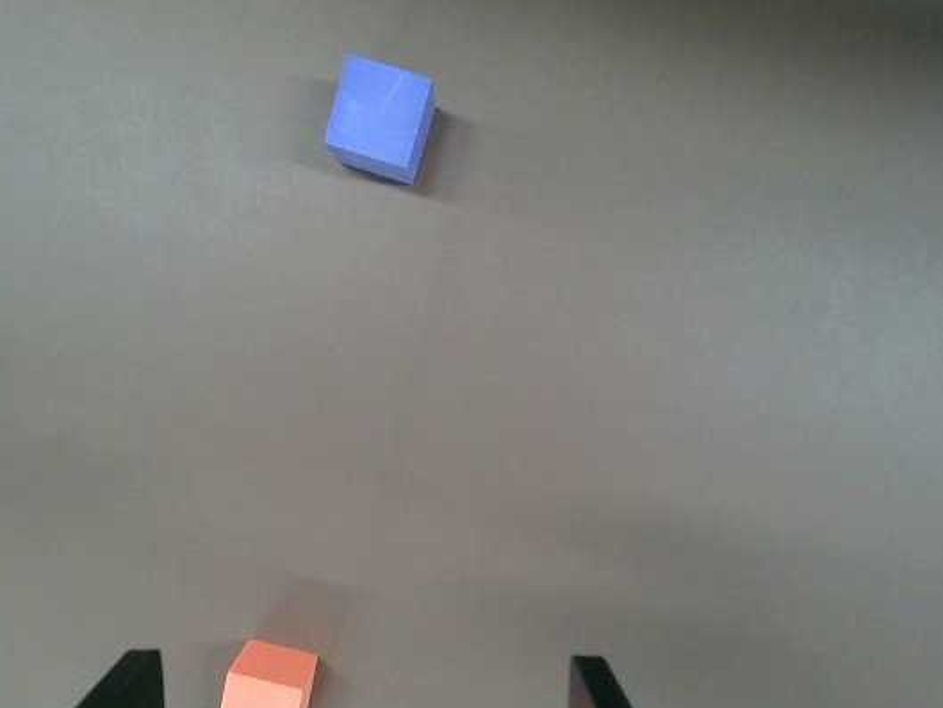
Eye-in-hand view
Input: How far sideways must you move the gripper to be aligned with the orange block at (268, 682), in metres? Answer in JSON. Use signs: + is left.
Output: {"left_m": 0.101}
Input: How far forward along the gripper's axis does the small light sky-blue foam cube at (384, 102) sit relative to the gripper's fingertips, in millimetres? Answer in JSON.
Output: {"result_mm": 323}
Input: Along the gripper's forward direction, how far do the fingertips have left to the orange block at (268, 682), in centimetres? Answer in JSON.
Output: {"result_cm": 34.8}
